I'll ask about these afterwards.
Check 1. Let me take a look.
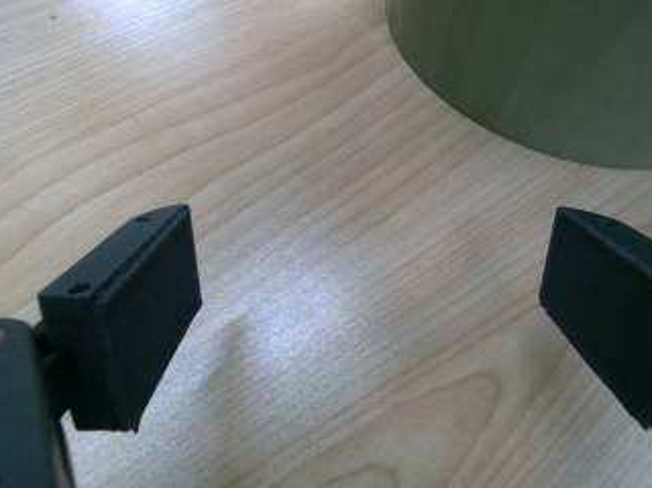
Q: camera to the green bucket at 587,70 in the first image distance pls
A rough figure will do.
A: About 117 mm
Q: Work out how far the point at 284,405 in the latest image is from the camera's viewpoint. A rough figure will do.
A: About 114 mm
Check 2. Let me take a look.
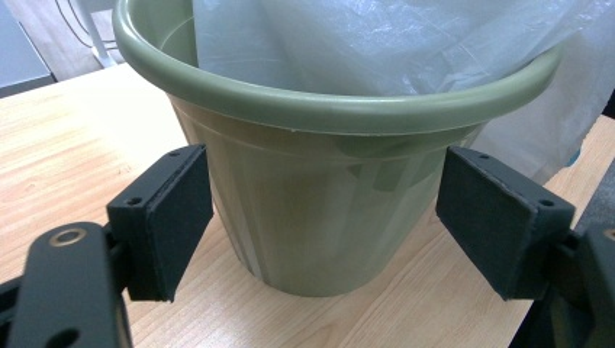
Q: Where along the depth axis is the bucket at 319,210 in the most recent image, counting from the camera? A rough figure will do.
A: About 154 mm
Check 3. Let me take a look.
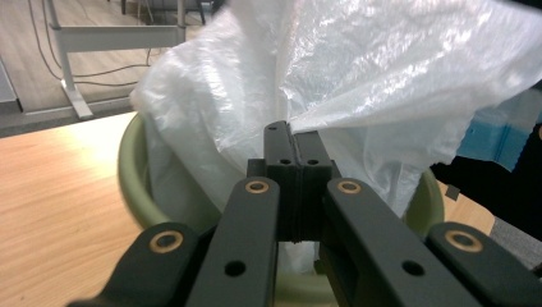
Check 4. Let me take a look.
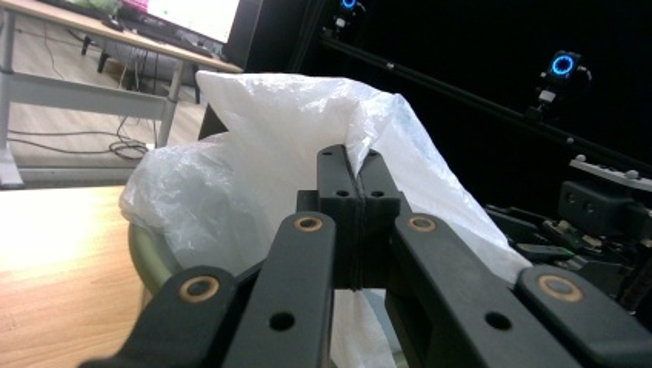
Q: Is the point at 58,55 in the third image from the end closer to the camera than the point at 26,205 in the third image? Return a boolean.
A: False
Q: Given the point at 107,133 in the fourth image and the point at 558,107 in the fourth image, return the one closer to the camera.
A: The point at 558,107 in the fourth image
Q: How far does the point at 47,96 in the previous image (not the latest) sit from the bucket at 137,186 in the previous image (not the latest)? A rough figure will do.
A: About 1977 mm
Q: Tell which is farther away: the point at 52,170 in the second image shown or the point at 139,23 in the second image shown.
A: The point at 52,170 in the second image shown
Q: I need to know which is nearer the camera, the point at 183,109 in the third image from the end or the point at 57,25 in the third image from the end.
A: The point at 183,109 in the third image from the end
